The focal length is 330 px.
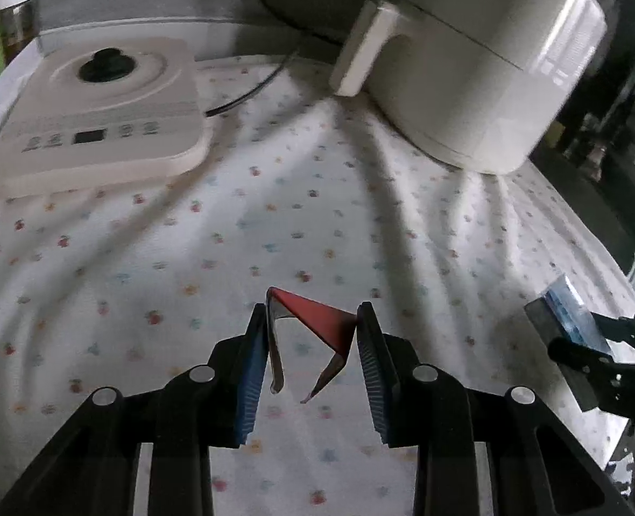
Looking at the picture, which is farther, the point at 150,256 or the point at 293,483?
the point at 150,256

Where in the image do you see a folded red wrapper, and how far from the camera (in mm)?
(320,316), 110 mm

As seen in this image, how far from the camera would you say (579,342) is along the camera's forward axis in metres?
0.179

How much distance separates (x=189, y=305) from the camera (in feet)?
0.530

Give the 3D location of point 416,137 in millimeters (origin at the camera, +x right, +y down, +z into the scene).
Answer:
(101, -120, 308)

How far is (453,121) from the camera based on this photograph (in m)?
0.278

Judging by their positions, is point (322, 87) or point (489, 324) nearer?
point (489, 324)

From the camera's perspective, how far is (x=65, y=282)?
0.141 m

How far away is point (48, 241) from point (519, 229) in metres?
0.403

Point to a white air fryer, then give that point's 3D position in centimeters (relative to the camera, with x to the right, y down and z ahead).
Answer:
[489, 62], at (15.3, -16.7, 22.4)

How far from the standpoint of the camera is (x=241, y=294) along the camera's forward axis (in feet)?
0.576

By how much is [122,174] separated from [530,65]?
0.342m

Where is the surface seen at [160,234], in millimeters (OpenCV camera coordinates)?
(-90, -12, 176)

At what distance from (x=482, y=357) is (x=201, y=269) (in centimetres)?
18.5

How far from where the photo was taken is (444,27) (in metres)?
0.231

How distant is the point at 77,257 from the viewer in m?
0.150

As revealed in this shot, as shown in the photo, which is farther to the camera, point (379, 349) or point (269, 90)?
point (269, 90)

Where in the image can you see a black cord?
(259, 87)

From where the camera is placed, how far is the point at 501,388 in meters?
0.184

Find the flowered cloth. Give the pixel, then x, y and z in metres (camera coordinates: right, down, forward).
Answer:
(203, 261), at (-0.064, 0.003, 0.178)

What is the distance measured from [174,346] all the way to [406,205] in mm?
193

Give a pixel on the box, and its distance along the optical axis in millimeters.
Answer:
(562, 308), 192 millimeters
